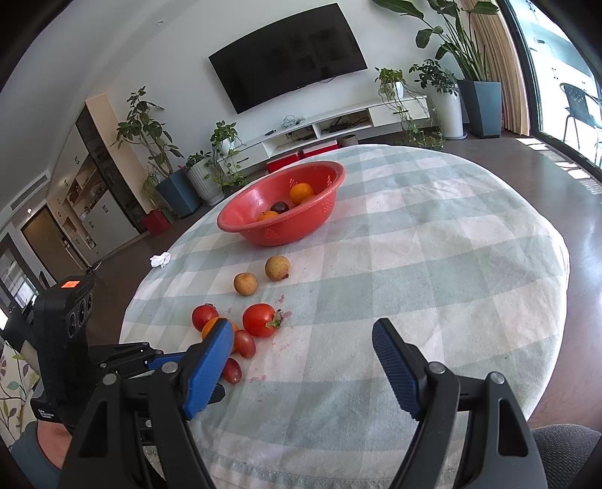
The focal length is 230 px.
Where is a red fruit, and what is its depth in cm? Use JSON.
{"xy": [203, 313], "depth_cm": 23.0}
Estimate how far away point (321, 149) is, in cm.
197.8
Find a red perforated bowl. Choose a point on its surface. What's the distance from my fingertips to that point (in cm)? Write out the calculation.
Where the fingertips would meet: pixel (303, 324), depth: about 12.9 cm
Red perforated bowl: pixel (239, 216), depth: about 35.8 cm
Forward = object depth - fingertip depth = 35.8 - 12.9 = 22.9 cm
Right of the fingertips: about -10.2 cm
Down from the fingertips: about -10.9 cm
Total distance = sqrt(forward^2 + right^2 + down^2) = sqrt(22.9^2 + (-10.2)^2 + (-10.9)^2) = 27.3 cm
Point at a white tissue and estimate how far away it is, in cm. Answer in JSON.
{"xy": [161, 260], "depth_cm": 42.2}
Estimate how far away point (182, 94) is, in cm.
179.3
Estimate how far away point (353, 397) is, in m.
0.135
